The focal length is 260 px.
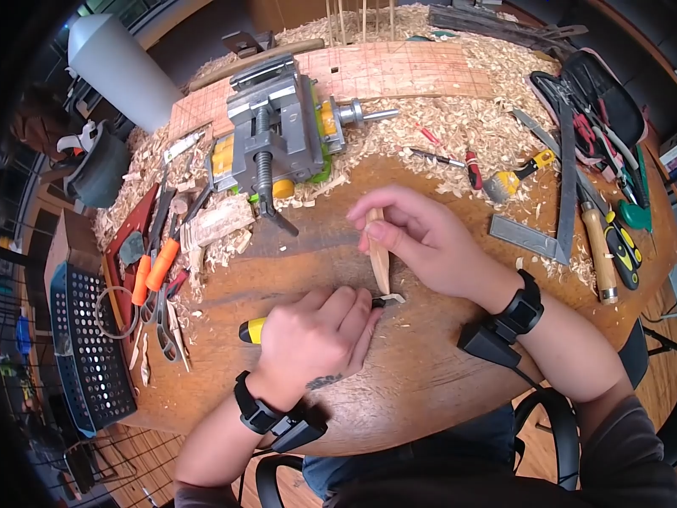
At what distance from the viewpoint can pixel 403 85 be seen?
309mm

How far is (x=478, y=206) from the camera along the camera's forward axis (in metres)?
0.278

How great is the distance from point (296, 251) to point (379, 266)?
0.354 feet

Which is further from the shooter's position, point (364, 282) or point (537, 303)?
point (364, 282)

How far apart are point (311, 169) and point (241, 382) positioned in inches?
9.05

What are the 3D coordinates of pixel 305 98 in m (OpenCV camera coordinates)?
(-0.044, -0.177, 0.260)

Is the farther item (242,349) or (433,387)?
(242,349)

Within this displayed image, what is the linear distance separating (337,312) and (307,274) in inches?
3.64

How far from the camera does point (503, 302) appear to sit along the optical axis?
198mm

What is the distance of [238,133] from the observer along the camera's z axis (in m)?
0.239

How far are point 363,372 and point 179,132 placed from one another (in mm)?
474

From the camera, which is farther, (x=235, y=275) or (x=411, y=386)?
(x=235, y=275)

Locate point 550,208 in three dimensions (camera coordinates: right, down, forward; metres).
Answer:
(0.277, -0.067, 0.259)

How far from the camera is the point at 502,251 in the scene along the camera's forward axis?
26.4 centimetres

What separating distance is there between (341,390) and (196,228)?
0.273 meters

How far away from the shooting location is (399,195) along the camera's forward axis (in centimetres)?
20.3

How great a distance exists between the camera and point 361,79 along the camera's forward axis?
31.8 centimetres

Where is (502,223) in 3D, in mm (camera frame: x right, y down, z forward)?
(191, -39, 263)

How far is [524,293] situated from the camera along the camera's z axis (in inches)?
7.57

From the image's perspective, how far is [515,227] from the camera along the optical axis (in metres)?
0.260

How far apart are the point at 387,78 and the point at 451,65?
0.107m
